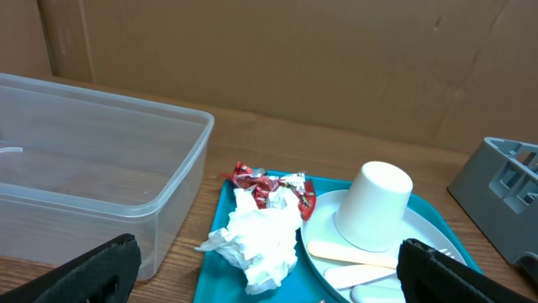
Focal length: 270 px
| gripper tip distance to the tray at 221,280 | 7.4 inches |
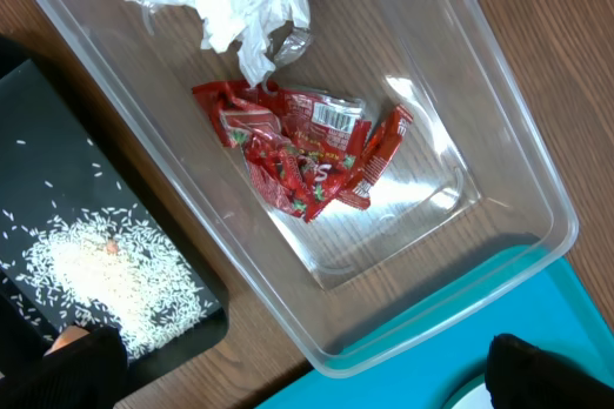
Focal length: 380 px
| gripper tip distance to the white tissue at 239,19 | 8.4 inches |
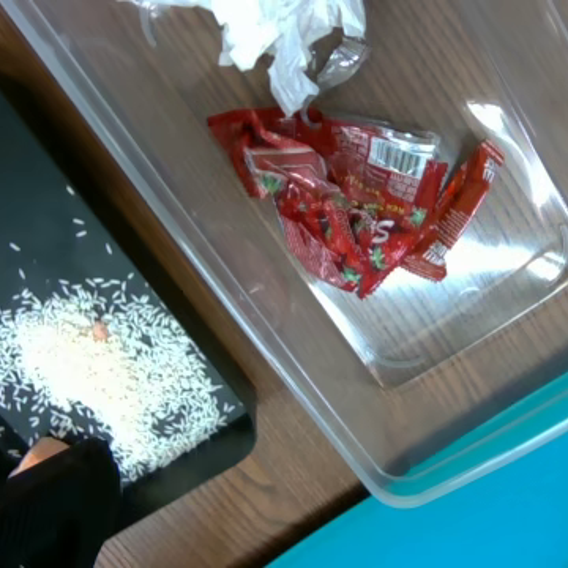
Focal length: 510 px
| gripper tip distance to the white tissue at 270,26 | 8.4 inches |
